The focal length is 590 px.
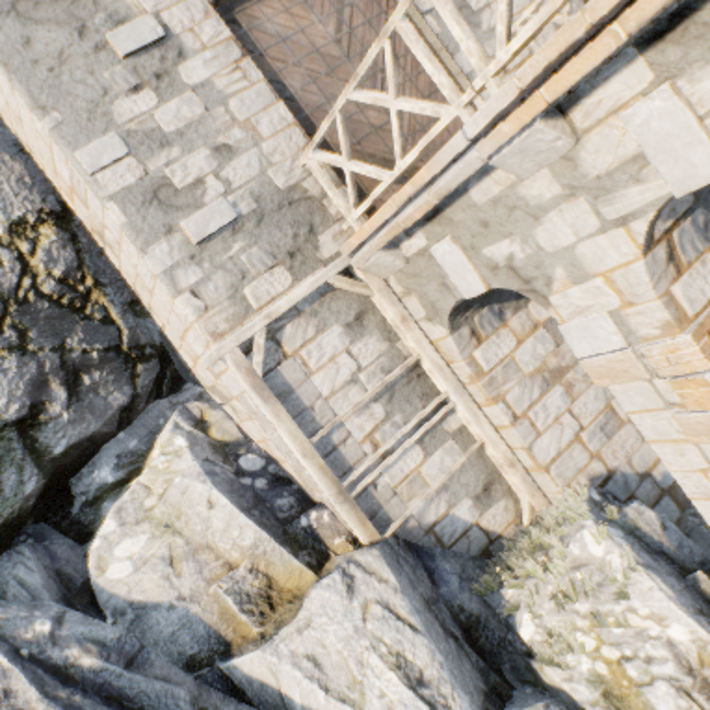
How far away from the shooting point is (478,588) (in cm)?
781

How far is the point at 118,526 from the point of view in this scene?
7.56 metres

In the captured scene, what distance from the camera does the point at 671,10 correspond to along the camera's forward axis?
407cm

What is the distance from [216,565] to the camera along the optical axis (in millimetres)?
7335

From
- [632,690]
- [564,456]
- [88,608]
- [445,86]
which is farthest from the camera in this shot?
[564,456]

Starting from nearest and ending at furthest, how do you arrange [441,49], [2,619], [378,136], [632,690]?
1. [2,619]
2. [632,690]
3. [378,136]
4. [441,49]

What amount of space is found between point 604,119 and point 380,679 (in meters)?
5.56

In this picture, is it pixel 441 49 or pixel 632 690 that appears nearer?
pixel 632 690

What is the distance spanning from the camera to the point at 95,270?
865 centimetres

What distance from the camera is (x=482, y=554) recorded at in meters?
8.40

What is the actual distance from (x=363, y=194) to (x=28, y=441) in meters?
5.85

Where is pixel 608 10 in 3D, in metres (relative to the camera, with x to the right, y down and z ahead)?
(1.57, -2.19, 4.07)

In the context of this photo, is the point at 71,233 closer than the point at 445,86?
No

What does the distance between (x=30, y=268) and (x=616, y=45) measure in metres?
7.49

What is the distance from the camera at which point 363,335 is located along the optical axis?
833 cm

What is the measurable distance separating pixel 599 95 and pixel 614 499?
227 inches

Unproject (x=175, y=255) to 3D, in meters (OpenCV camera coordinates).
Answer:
(-2.36, -1.28, 7.50)

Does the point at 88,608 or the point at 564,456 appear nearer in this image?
the point at 88,608

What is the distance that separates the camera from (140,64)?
25.6 feet

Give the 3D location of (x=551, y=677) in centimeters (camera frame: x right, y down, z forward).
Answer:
(214, 362, 691)

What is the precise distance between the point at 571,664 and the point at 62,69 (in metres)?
9.41

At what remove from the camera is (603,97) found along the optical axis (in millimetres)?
4764

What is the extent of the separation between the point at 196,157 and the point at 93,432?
13.3ft
